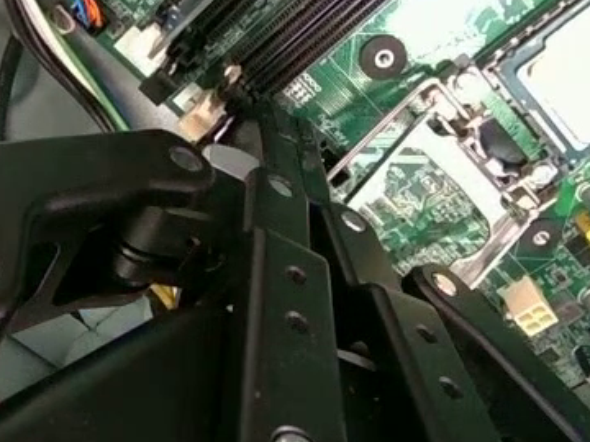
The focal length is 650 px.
Work out how far point (212, 85) is from the camera's viewpoint. [inches] Answer in JSON.
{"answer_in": 6.1}
Estimate how far from the lens point (444, 382) is. [inches] Answer in JSON.
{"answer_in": 3.5}
Checking: how far is point (515, 426) from point (131, 103)? [inches] Answer in JSON.
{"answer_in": 4.9}
How far is point (131, 103) from me, looking through this camera? [inches] Answer in JSON.
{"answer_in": 6.9}
Is distance camera to point (218, 63) smaller than 3 inches? Answer in JSON.
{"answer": false}
Which is closer to the camera if you compare point (118, 157) and point (46, 437)? Answer in JSON.
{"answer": "point (46, 437)"}
